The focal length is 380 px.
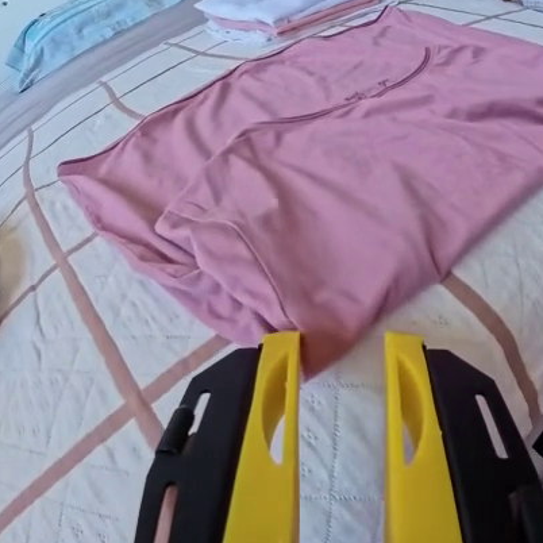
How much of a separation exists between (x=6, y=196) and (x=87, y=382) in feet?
1.52

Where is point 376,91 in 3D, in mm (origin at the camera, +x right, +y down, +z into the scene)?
(103, -193, 370)

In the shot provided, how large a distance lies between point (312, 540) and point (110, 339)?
0.18 meters

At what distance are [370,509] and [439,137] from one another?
0.943ft

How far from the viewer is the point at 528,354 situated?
0.20 m

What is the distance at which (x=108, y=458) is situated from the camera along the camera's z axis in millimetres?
193

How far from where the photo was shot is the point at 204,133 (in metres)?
0.41

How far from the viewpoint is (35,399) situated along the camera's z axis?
0.24 meters

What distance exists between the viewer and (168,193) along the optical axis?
34.1 cm

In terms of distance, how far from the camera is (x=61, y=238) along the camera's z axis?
0.37m

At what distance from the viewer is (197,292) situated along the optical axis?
0.773 feet

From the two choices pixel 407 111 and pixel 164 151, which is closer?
pixel 407 111

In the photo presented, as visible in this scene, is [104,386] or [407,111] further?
[407,111]

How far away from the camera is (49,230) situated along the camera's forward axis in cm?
39.1

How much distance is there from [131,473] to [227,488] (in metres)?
0.15

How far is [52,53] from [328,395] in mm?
1804

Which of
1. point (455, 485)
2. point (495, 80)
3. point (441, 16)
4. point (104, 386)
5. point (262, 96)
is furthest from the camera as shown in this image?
point (441, 16)

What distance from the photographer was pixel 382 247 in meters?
0.23

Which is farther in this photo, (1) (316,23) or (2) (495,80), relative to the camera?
(1) (316,23)

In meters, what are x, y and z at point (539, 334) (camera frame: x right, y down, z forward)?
(0.171, 0.035, 0.201)

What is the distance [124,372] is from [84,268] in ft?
0.43

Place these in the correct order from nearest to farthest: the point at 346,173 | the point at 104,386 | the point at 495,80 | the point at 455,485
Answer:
the point at 455,485
the point at 104,386
the point at 346,173
the point at 495,80

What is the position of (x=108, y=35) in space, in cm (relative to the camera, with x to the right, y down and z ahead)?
(-69.7, -99.9, 138.4)
